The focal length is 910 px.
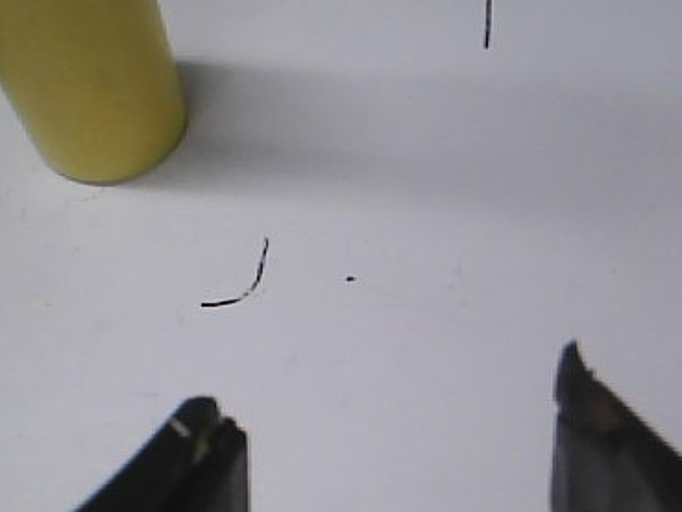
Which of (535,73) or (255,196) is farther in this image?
(535,73)

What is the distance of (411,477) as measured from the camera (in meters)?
0.32

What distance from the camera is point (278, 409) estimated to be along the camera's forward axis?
32.7 centimetres

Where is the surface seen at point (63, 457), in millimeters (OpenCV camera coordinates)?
(-94, 68, 321)

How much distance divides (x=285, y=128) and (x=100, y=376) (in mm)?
124

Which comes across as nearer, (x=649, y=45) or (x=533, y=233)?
(x=533, y=233)

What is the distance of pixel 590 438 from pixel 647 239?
276 mm

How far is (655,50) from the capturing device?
1.301ft

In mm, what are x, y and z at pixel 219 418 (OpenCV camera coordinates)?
(-14, 18, 105)

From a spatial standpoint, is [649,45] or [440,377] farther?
[649,45]

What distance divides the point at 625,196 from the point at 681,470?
0.951 ft

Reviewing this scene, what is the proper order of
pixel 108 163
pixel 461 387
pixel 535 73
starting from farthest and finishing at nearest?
pixel 535 73, pixel 108 163, pixel 461 387

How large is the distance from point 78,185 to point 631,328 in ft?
0.73

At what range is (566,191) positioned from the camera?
36.5 centimetres

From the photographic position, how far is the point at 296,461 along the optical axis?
0.32 m

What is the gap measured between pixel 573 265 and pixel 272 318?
118mm

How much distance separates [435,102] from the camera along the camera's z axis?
385mm

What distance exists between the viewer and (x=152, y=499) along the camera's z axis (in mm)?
88

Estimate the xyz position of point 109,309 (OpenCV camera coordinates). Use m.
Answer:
(-0.086, 0.020, 0.345)

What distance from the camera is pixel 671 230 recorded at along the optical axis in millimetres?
356

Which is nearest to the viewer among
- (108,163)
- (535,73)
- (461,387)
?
(461,387)

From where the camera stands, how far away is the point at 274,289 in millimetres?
348

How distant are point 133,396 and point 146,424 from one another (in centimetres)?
1.2
